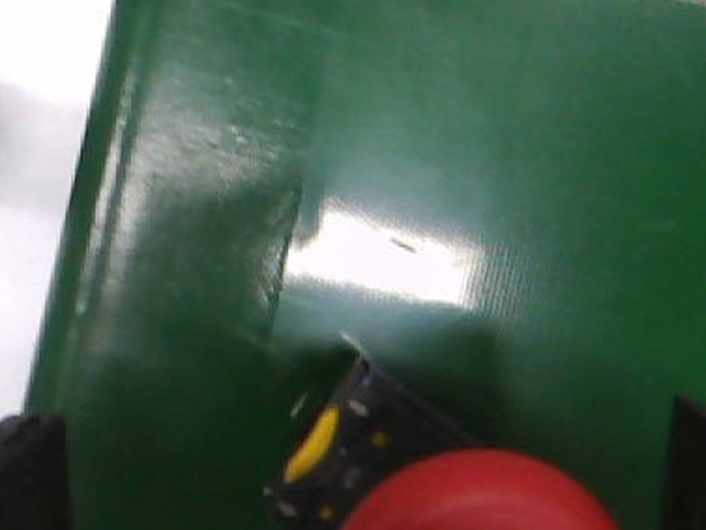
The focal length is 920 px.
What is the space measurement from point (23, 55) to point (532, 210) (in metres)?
0.136

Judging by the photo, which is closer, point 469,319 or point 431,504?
point 431,504

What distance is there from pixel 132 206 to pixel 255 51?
0.037 m

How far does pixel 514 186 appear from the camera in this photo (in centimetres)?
18.1

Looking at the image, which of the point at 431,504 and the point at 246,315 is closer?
the point at 431,504

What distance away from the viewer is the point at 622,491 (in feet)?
0.610

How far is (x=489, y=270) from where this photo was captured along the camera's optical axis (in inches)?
7.12

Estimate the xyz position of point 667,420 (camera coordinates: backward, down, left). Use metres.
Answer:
(-0.186, 0.031, -0.064)

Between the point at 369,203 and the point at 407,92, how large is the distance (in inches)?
0.88

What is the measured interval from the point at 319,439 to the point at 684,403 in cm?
7.2

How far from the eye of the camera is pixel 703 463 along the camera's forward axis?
110mm

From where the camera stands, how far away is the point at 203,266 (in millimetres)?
174

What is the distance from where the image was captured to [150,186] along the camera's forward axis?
17.3cm

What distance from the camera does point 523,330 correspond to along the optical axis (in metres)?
0.182

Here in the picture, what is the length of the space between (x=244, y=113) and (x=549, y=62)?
60 mm

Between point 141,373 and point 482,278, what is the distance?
6.8 cm

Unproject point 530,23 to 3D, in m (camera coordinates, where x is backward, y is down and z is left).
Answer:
(-0.179, -0.047, -0.035)

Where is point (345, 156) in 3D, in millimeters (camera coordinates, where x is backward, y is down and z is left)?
(-176, -21, 1)

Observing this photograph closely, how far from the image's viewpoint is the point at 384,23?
176 mm

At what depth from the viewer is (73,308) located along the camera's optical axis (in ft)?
0.565
